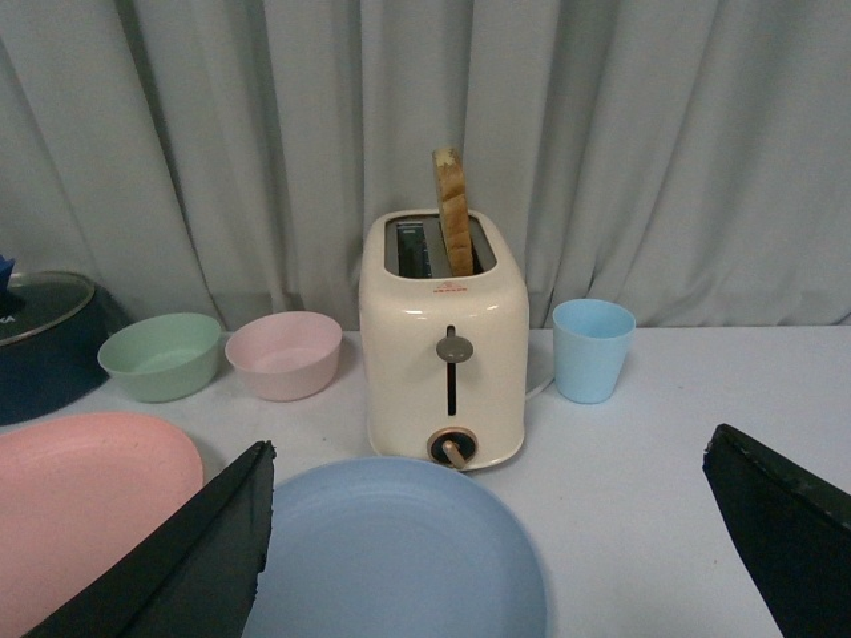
Prompt: Gripper needs to face the light blue plate at (388, 545). What's the shift across and up/down? Roughly is fine.
Response: 3 centimetres left; 25 centimetres down.

Prompt: Which direction, left or right, aligns the end effector with the light blue cup?
Response: Right.

Prompt: Approach-axis distance from fingertips to the toaster, please. Roughly is fine.
Response: 23 centimetres.

Prompt: How far does the hand have to reach forward to get level with the light blue plate at (388, 545)? Roughly is fine.
Response: 17 centimetres.

